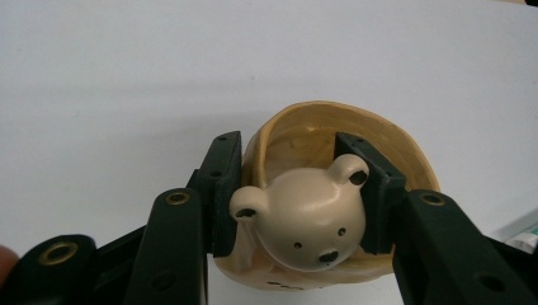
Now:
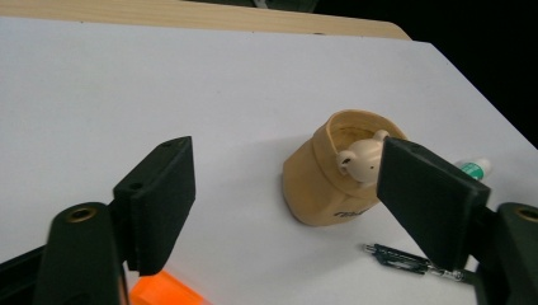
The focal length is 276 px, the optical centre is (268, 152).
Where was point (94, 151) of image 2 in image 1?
[82, 164]
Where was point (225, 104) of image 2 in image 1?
[258, 100]
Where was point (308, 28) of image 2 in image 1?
out of view
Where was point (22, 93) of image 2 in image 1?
out of view
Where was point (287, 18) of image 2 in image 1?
out of view
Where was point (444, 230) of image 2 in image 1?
on the gripper
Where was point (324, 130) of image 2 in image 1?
moved
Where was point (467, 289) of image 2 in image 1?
out of view
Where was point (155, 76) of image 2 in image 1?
[171, 51]
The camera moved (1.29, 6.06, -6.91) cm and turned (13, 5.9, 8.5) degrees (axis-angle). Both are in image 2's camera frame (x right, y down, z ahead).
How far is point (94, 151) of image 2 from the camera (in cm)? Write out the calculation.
In image 1: (82, 164)
Lens distortion: small
Without the rotation = (82, 164) rotated by (-13, -5.9, -8.5) degrees = (36, 266)
Disparity in y = 266 - 151 = 115 px
Pixels from centre = 266 - 152 = 114 px
Depth = (focal length × move down - pixels from centre × move ahead) / disparity = (276 × 6.06 - 114 × (-6.91)) / 115 = (1672.56 - (-787.74)) / 115 = 2460.3 / 115 = 21.4 cm
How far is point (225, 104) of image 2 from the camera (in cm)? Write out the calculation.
In image 1: (258, 100)
Lens distortion: small
Without the rotation = (258, 100) rotated by (-13, -5.9, -8.5) degrees = (227, 167)
Disparity in y = 167 - 104 = 63 px
Pixels from centre = 167 - 152 = 15 px
Depth = (focal length × move down - pixels from centre × move ahead) / disparity = (276 × 6.06 - 15 × (-6.91)) / 63 = (1672.56 - (-103.65)) / 63 = 1776.21 / 63 = 28.2 cm
